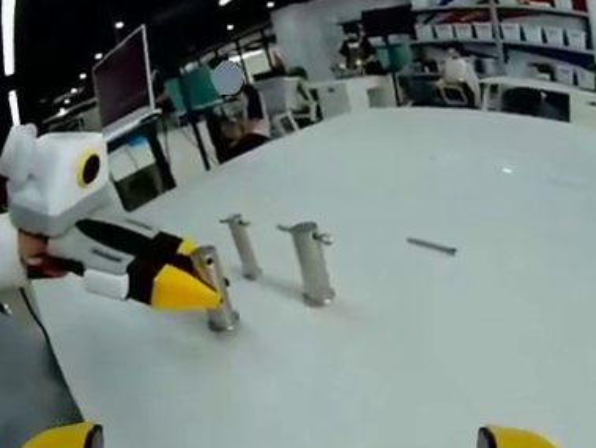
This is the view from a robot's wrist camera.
(1) How far is the monitor located at column 123, row 74 from me, looking through this camera in cm? Tell me briefly.
Solution: 77.6 cm, roughly.
(2) Say the depth of pixel column 333, row 188. Give it in cm. Tell me briefly.
Solution: Maybe 48.2 cm.
(3) Of pixel column 182, row 235 and pixel column 374, row 30, which one is farther from the camera? Tell me briefly.
Solution: Pixel column 374, row 30, by depth.
(4) how far is it the monitor located at column 123, row 74 to pixel column 95, row 328
Give it in cm. Tell me briefly.
Solution: About 76.7 cm, straight-line.
(5) With pixel column 70, row 142 as zero, what's the depth of pixel column 286, row 147 in cm? Tell me briefly.
Solution: About 61.8 cm further away.
(6) What's the z-distance of pixel column 212, row 407 from the camera in cm? Tell me briefly.
Solution: Its depth is about 18.5 cm.
